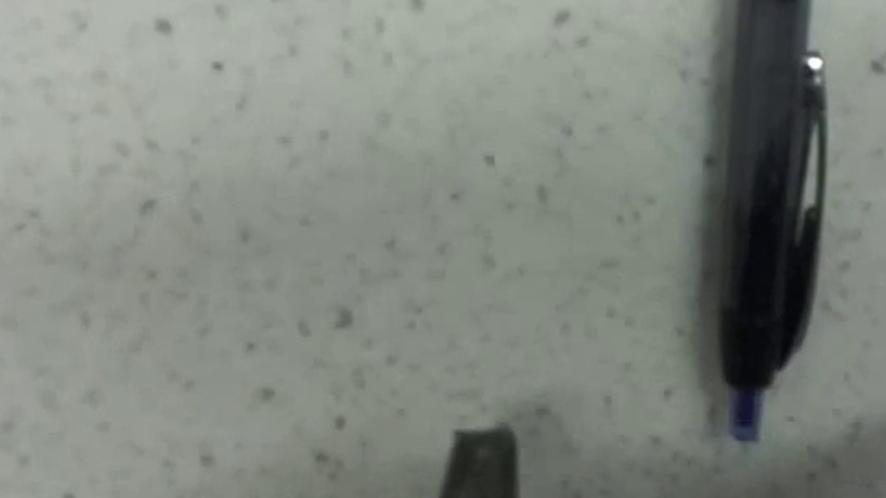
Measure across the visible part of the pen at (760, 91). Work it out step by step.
Actual span ≈ 1.5 cm
Edge pixels: (727, 90), (822, 94)
Apparent span = sqrt((822 - 727)^2 + (94 - 90)^2) = 95 px
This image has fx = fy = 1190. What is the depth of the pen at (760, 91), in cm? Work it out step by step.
Depth = focal length * actual span / apparent span = 1190 * 1.5 / 95 = 18.8 cm
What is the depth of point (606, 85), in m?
0.17
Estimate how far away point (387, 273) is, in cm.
17.9
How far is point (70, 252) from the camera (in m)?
0.17
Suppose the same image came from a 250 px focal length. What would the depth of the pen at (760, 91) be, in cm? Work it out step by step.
Depth = focal length * actual span / apparent span = 250 * 1.5 / 95 = 3.9 cm
